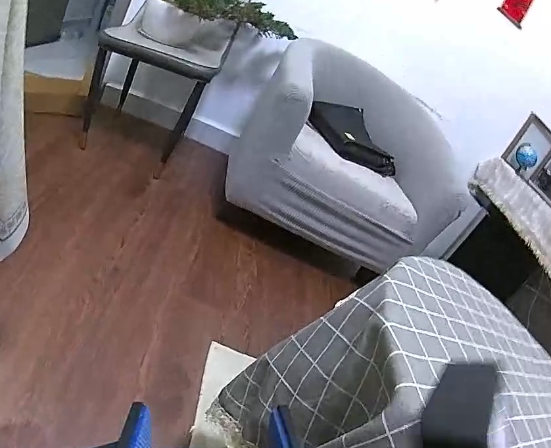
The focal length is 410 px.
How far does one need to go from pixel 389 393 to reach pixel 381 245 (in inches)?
41.82

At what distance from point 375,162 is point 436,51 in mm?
685

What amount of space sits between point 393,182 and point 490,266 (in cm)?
72.6

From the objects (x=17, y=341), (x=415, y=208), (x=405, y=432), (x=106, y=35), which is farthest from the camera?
(x=415, y=208)

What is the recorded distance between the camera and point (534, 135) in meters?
1.674

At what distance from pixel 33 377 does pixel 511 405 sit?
2.531 ft

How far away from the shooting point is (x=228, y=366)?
0.881m

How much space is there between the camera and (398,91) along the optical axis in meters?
1.584

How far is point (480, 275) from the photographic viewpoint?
1761mm

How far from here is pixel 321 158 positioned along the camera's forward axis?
1.202 metres

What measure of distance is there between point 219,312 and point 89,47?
91.35 inches

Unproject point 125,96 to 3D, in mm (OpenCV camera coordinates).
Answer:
(-612, -575, 1604)

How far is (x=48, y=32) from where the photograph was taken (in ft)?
7.158

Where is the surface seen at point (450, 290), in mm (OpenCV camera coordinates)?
(235, 76, 497)

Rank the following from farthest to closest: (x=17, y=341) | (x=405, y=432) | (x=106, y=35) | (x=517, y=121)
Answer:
(x=517, y=121) → (x=106, y=35) → (x=17, y=341) → (x=405, y=432)

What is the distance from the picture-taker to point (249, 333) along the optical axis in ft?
3.280

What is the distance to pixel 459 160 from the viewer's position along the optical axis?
1.807 m

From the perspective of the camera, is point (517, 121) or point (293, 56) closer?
point (293, 56)

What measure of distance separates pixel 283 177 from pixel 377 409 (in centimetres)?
92.7

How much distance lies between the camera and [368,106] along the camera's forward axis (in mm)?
1587

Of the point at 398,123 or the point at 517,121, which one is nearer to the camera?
the point at 398,123

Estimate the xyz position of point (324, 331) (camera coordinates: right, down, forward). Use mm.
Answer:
(54, 113, 421)

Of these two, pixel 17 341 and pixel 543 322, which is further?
pixel 543 322
